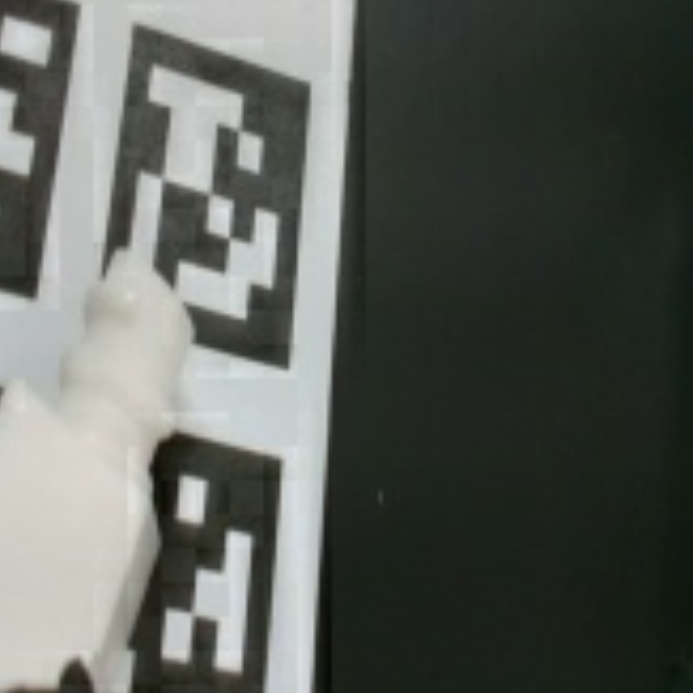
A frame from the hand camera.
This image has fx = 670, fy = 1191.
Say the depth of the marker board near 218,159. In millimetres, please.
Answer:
Approx. 179 millimetres
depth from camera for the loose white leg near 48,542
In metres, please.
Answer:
Approx. 0.126 metres
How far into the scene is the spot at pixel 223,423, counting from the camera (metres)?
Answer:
Approx. 0.166 metres
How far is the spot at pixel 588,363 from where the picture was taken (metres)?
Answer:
Approx. 0.189 metres
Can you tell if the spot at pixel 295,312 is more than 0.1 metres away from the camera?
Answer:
Yep
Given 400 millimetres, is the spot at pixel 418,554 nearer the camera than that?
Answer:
Yep
